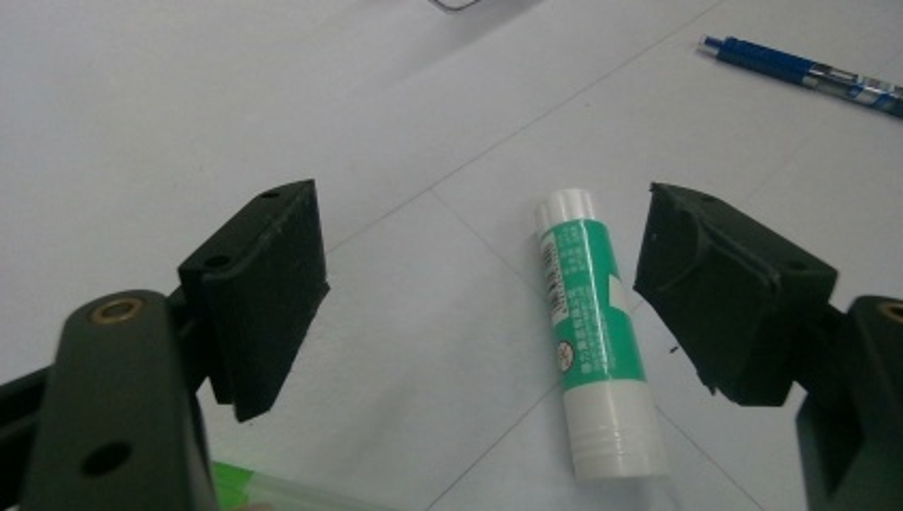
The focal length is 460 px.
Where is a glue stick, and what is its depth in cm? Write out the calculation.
Position in the image: (588, 341)
Opposite edges: (574, 190), (622, 477)
Size in the image = sqrt((622 - 574)^2 + (477 - 190)^2) = 291 px
Physical size: about 9.4 cm
Depth = focal length * physical size / size in the image = 460 * 9.4 / 291 = 14.9 cm
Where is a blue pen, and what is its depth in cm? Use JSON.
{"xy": [810, 73], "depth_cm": 23.5}
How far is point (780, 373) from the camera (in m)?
0.078
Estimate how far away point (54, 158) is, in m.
0.198
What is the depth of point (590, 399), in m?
0.132
